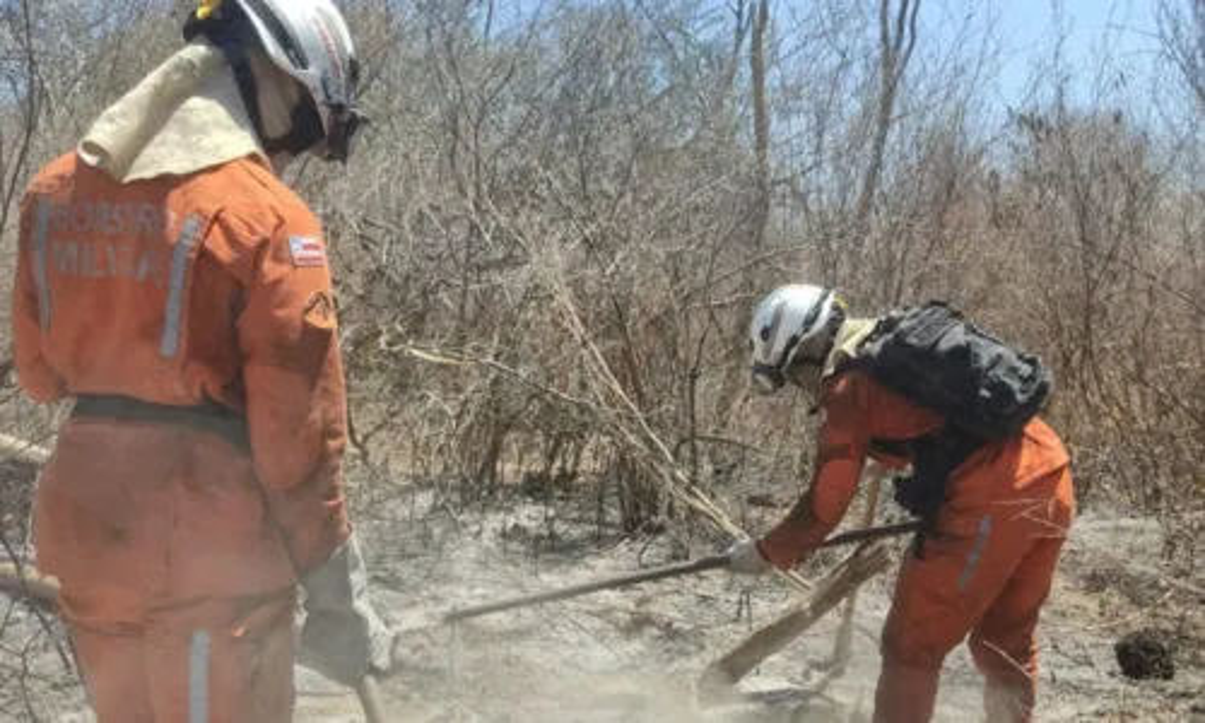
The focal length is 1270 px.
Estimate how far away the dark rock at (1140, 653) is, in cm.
564.6
